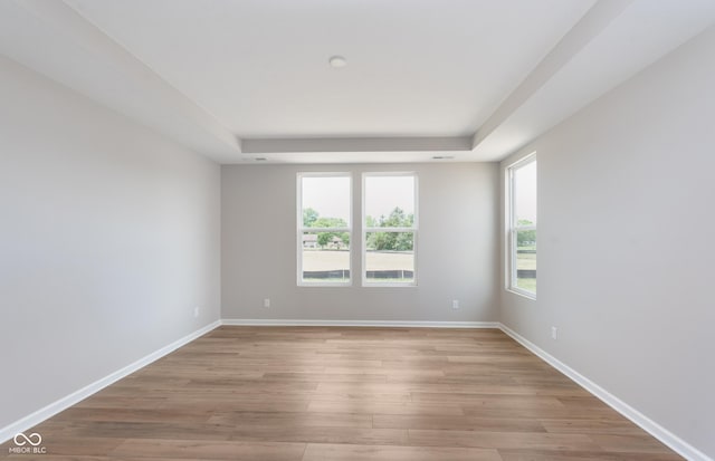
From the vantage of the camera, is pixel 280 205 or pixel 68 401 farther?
pixel 280 205

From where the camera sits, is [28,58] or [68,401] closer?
[28,58]

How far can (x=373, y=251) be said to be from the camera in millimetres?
5141

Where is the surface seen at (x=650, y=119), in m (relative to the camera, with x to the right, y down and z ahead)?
(1.91, -0.72, 2.21)

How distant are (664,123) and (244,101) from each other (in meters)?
3.23

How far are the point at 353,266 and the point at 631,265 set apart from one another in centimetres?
335

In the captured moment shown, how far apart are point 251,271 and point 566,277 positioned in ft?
13.2

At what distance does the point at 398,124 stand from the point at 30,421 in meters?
3.95

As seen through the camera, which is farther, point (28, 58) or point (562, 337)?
point (562, 337)

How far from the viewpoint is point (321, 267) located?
5.18m

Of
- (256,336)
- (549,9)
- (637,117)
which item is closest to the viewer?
(549,9)

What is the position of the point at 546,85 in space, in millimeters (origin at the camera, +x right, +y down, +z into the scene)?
(1373, -1053, 2465)

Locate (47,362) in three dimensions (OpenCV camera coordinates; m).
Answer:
(-2.17, 0.92, 2.38)

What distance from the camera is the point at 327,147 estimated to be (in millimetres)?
4355

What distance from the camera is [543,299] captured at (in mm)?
3652

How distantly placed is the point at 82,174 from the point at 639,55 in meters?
3.97

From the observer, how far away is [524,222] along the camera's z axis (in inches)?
168

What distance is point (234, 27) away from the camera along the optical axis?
210 cm

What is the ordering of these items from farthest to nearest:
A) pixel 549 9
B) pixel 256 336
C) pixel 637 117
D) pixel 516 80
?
pixel 256 336
pixel 516 80
pixel 637 117
pixel 549 9

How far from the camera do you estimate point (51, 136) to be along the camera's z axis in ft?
7.94

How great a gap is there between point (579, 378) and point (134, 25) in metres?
4.25

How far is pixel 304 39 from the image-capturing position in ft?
7.29

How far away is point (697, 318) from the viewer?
1892mm
